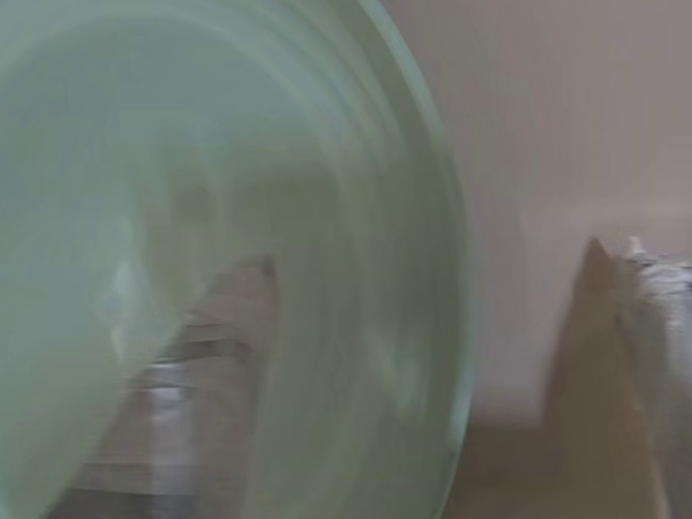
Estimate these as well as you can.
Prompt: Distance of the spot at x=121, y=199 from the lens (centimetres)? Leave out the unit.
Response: 16.2

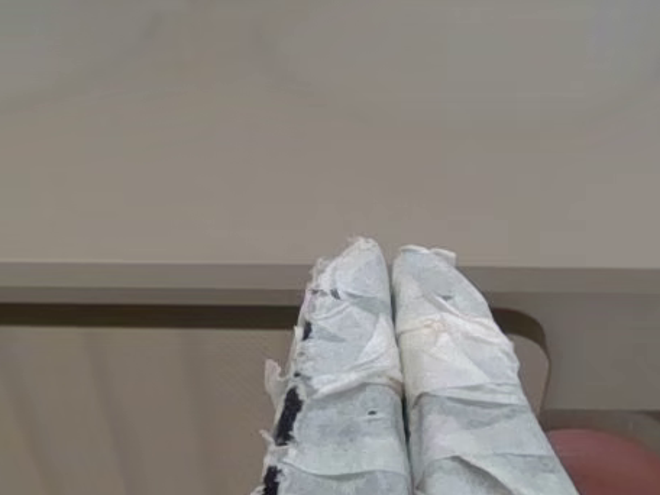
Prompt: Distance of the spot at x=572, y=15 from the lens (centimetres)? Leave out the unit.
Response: 55.5

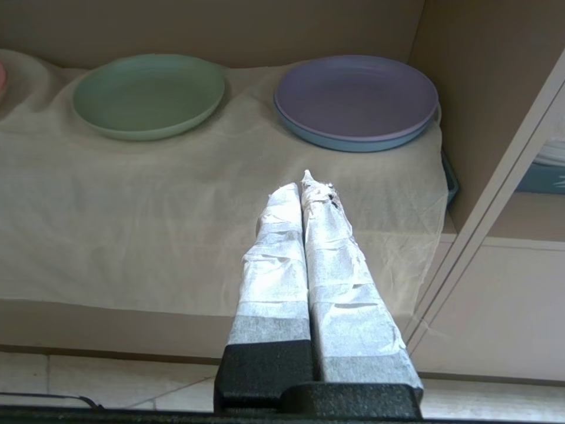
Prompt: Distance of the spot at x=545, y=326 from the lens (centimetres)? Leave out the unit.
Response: 57.8

